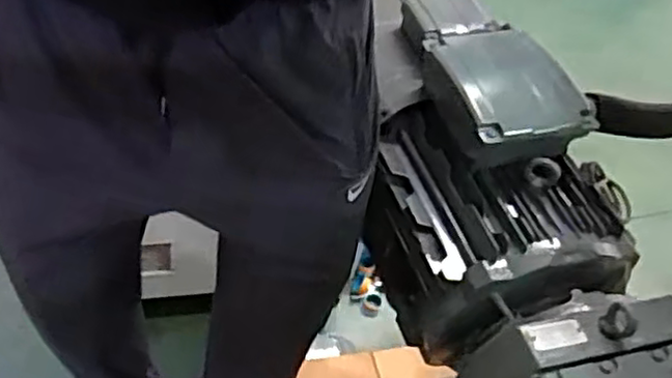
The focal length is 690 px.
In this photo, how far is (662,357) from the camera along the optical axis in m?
0.69

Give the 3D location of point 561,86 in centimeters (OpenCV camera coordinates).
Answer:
(23.6, -10.8, 80.2)

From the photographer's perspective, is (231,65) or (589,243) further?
(589,243)

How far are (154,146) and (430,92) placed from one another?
347mm

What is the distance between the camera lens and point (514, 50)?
837mm

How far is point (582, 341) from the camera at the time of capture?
2.213ft

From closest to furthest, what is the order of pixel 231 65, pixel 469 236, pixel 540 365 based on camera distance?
pixel 231 65, pixel 540 365, pixel 469 236

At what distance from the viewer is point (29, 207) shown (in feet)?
2.23

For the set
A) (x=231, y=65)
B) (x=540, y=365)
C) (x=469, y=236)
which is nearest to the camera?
(x=231, y=65)

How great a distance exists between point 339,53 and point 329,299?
1.090 feet

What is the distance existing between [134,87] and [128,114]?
0.03m

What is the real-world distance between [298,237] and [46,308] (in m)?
0.32

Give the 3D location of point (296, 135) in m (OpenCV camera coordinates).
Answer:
(-0.039, -0.048, 0.628)

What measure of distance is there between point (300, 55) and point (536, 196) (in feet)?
1.03

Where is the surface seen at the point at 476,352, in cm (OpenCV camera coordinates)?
(14.6, 17.7, 75.4)

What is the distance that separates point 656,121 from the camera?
0.97 meters

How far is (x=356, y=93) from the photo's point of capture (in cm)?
65.0

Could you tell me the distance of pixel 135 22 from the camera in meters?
0.56

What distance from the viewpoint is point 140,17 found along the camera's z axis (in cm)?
55.2

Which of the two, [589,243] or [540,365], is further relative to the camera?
[589,243]

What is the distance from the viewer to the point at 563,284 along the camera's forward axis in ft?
2.40

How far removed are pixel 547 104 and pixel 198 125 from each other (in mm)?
398

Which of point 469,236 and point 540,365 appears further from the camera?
point 469,236
